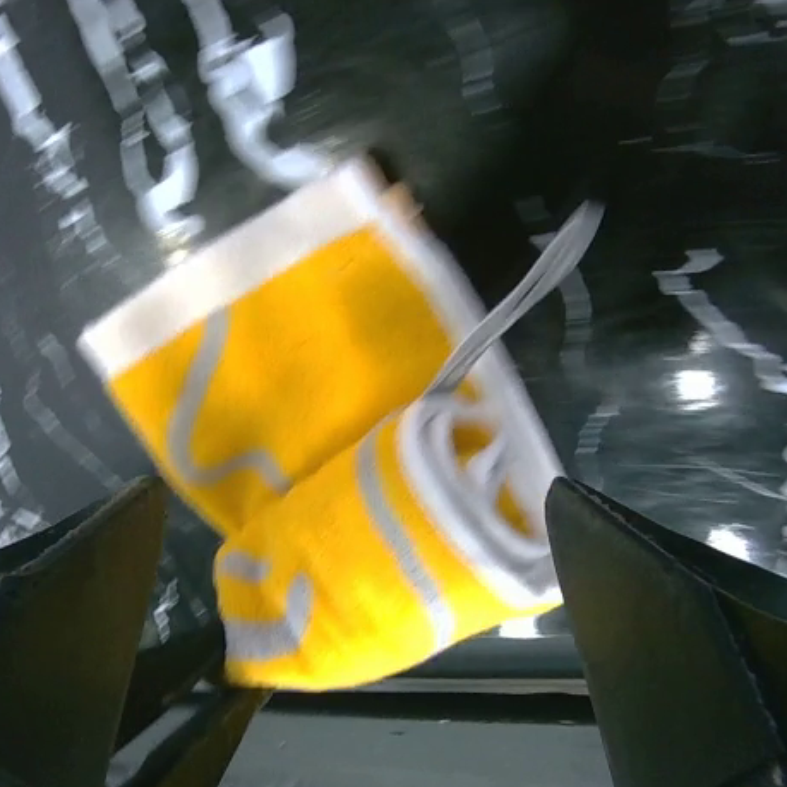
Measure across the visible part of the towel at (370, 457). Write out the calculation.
True span ≈ 12.8 cm
Edges: (261, 214), (453, 641)
Apparent span = √((453 − 261)² + (641 − 214)²) = 468 px
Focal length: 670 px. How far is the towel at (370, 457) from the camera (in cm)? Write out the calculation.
Depth = focal length × true span / apparent span = 670 × 12.8 / 468 = 18.3 cm
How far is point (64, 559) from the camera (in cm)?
10.0
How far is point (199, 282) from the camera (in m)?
0.204
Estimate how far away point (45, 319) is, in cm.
23.9
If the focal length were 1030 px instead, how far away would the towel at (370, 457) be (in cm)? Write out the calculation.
Depth = focal length × true span / apparent span = 1030 × 12.8 / 468 = 28.2 cm
